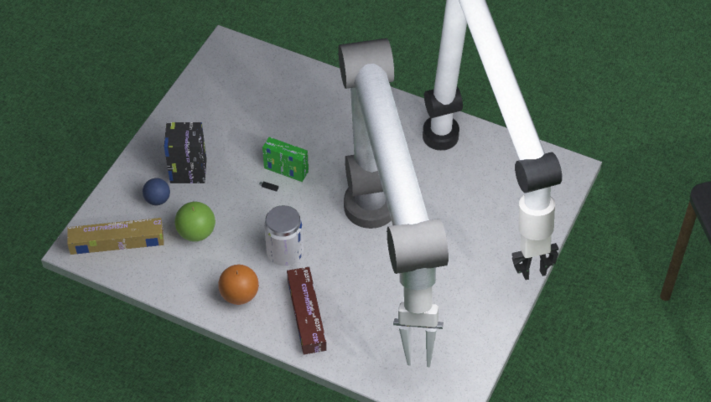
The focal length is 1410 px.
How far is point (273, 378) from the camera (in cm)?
364.6
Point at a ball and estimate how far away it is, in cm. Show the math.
Location: (156, 191)
Endpoints: (142, 191), (169, 191)
Size in pixels = 169 - 142 = 27 px
Physical size ~ 5.4 cm
Depth = focal length * physical size / size in pixels = 1410 * 5.4 / 27 = 282.0 cm
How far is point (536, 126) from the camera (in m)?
4.17
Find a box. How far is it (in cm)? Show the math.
Location: (115, 236)
Endpoints: (67, 241), (163, 231)
Size in pixels = sqrt((163 - 67)**2 + (241 - 231)**2) = 97 px
Physical size ~ 19.1 cm
Depth = focal length * physical size / size in pixels = 1410 * 19.1 / 97 = 277.6 cm
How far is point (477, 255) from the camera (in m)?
2.84
